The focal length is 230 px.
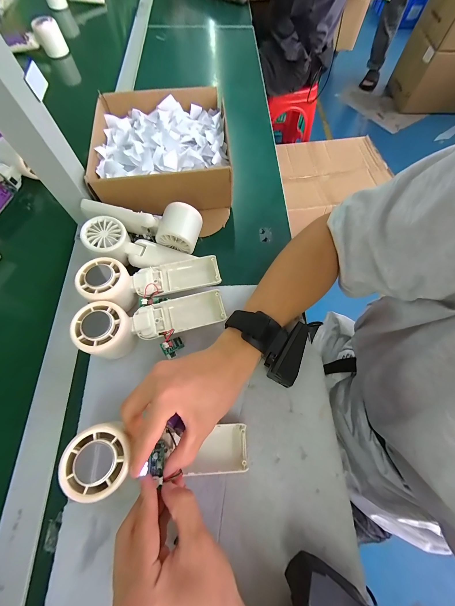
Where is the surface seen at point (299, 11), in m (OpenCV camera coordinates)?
(0.254, -1.028, 0.812)

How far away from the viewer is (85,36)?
144.3cm

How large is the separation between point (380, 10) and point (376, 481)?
8.250 ft

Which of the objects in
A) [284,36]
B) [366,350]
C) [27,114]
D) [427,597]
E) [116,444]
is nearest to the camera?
[116,444]

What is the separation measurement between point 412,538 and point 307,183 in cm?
109.8

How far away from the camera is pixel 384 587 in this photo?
75.3 centimetres

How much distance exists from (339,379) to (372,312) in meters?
0.146

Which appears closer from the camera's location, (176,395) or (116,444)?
(176,395)

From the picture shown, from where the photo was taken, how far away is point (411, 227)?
0.655ft

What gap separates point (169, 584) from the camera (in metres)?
0.149

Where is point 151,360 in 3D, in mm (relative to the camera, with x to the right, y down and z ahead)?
(-96, 73, 291)

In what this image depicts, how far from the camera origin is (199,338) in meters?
0.290

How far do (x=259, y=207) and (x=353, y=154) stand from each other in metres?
0.943

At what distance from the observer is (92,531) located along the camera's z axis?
0.723 ft

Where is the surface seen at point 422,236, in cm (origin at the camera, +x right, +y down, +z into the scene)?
(16.4, -5.6, 19.4)

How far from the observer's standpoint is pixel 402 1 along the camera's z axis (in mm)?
1513

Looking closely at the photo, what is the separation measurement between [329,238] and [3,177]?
0.509m

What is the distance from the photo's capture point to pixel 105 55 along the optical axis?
156.4 cm

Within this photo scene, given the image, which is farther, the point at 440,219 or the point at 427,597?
the point at 427,597

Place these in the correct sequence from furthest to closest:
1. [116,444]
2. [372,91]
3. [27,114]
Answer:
[372,91] → [27,114] → [116,444]

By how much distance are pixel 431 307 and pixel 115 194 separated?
399mm

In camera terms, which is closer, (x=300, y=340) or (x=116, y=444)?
(x=116, y=444)

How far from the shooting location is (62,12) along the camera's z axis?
702mm
